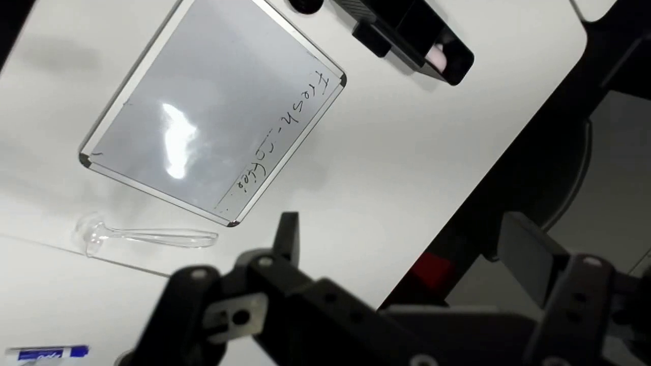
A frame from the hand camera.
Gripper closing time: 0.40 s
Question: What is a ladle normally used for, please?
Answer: A ladle is normally used for scooping and serving liquids such as soup.

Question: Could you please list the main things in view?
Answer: Whiteboard, clear ladle, marker, black container, gripper, table

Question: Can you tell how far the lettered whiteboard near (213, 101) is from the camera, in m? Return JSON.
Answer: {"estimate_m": 0.582}

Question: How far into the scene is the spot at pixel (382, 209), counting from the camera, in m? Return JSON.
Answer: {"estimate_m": 0.854}

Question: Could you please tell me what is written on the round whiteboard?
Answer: The whiteboard is rectangular, not round.

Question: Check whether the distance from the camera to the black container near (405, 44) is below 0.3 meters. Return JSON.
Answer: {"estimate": false}

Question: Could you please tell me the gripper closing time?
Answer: The gripper closing time is 0.40 s.

